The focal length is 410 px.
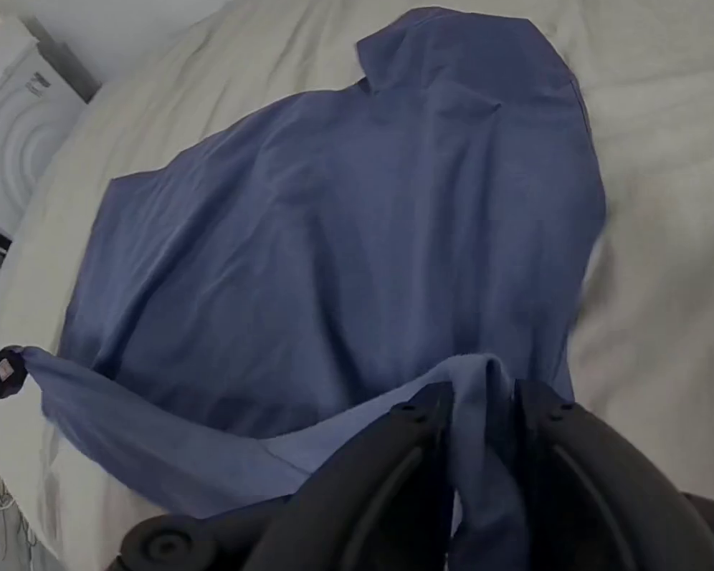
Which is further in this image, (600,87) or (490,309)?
(600,87)

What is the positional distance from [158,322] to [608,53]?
0.444 m

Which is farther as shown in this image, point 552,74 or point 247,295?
point 247,295

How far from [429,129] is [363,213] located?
73mm

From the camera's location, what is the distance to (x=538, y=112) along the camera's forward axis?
23.3 cm

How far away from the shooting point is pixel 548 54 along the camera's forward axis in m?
0.247

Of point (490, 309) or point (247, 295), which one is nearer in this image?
point (490, 309)

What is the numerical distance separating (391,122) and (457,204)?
0.100 m

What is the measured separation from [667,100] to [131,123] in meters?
0.849

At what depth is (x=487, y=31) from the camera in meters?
0.270

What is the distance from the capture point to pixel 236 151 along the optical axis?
1.249 ft

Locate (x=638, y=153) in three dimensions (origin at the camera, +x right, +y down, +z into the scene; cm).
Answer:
(17.0, -7.9, 19.7)

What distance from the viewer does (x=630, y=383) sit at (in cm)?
16.3

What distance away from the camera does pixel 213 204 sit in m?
0.368

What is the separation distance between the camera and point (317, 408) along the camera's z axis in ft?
0.780

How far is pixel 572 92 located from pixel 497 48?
0.242 feet

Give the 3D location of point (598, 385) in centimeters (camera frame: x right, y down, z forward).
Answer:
(11.3, 5.4, 17.1)

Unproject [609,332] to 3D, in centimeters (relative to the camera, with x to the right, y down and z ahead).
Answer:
(12.4, 2.8, 17.7)

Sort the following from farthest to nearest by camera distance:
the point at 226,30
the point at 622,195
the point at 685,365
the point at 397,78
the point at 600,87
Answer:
the point at 226,30
the point at 397,78
the point at 600,87
the point at 622,195
the point at 685,365

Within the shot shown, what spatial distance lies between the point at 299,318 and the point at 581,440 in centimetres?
21.2

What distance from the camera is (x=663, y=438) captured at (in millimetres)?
146

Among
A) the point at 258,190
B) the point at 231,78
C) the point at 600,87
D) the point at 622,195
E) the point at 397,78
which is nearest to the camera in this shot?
the point at 622,195

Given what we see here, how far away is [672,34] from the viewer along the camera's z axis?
20.8 centimetres
